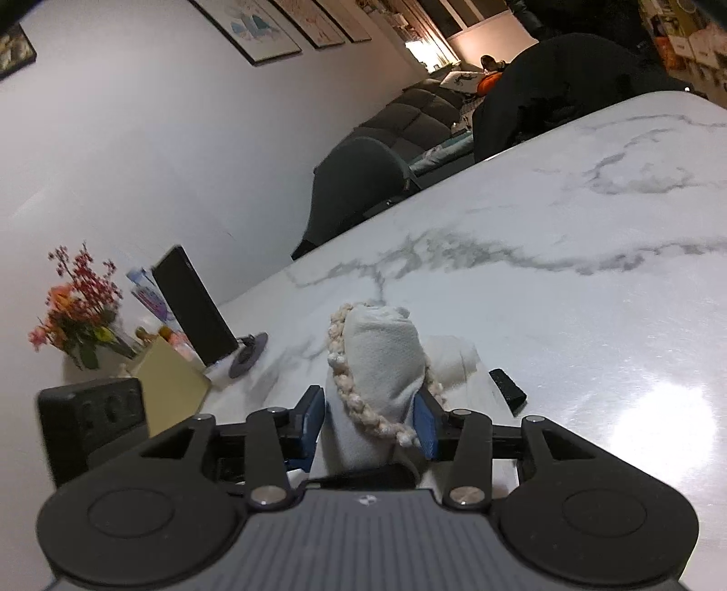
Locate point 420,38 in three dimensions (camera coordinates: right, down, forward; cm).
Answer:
(67.9, -344.9, 314.4)

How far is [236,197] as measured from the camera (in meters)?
1.097

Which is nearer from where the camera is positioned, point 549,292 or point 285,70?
point 549,292

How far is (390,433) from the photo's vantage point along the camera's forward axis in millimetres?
110

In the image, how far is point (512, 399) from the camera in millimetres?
166

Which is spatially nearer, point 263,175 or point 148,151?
point 148,151

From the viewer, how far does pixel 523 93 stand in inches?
23.82

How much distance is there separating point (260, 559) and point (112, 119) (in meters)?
1.254

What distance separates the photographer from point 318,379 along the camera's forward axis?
326mm

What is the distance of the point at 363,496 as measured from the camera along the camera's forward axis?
59 mm

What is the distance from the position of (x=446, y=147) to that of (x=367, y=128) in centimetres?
73.6

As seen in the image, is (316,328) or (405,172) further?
(405,172)

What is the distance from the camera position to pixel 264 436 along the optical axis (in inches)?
3.15

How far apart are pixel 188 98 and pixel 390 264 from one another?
1.188m

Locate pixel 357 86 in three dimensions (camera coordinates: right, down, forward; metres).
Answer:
(-0.064, -1.581, 1.960)

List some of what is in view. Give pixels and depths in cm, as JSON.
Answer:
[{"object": "handle", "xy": [346, 387], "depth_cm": 11.4}, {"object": "bag", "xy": [377, 364], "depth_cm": 11.7}, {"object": "yellow box", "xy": [168, 391], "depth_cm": 43.5}, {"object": "dark phone", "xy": [193, 314], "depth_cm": 42.3}]

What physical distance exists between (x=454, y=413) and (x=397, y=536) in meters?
0.055

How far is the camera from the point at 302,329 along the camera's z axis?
434mm
